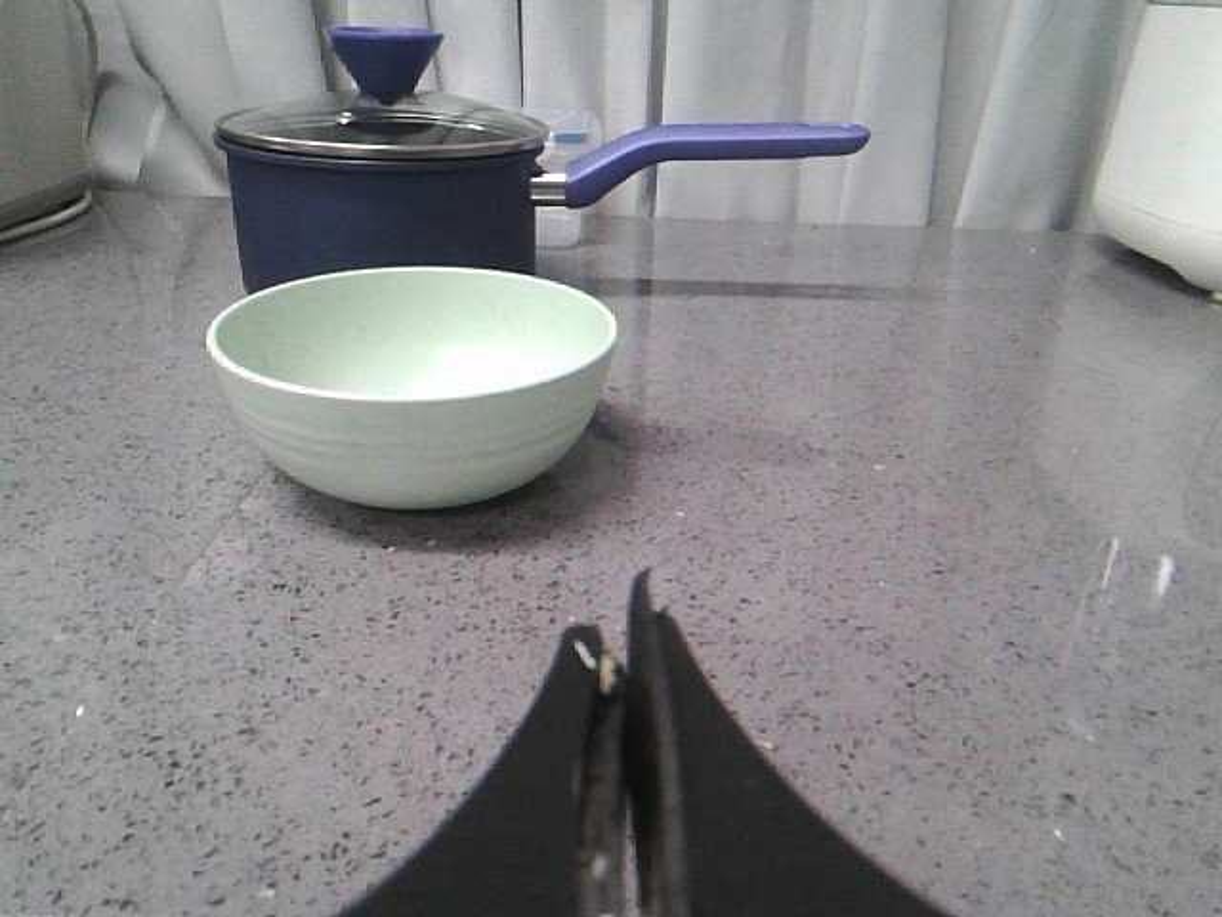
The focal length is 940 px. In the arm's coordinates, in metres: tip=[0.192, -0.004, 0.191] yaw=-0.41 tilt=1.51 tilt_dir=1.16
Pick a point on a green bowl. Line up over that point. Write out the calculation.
Green bowl: at (413, 381)
Spot straight below the gripper: below the image
Offset right in the image ≈ -0.083 m
Offset up in the image ≈ 0.263 m
Image right, in the arm's axes = (cos(yaw), sin(yaw)) = (cos(-0.41), sin(-0.41)) = (0.917, -0.399)
Image up, in the arm's axes = (-sin(yaw), cos(yaw)) = (0.399, 0.917)
Move = offset right × image right + offset up × image up = -0.083 × (0.917, -0.399) + 0.263 × (0.399, 0.917) = (0.029, 0.274) m
New position = tip + move = (0.192, -0.004) + (0.029, 0.274) = (0.221, 0.270) m
Distance to move = √(0.029² + 0.274²) = 0.276 m
Lined up before moving (within 0.02 m)? 0.276 ≥ 0.02, so no
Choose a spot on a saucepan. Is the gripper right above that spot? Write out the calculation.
Saucepan: at (380, 193)
Spot straight below the gripper: below the image
Offset right in the image ≈ -0.109 m
Offset up in the image ≈ 0.348 m
Image right, in the arm's axes = (cos(yaw), sin(yaw)) = (cos(-0.41), sin(-0.41)) = (0.917, -0.399)
Image up, in the arm's axes = (-sin(yaw), cos(yaw)) = (0.399, 0.917)
Move = offset right × image right + offset up × image up = -0.109 × (0.917, -0.399) + 0.348 × (0.399, 0.917) = (0.039, 0.363) m
New position = tip + move = (0.192, -0.004) + (0.039, 0.363) = (0.231, 0.359) m
Distance to move = √(0.039² + 0.363²) = 0.365 m
Lined up (within 0.02 m)? 0.365 ≥ 0.02, so no
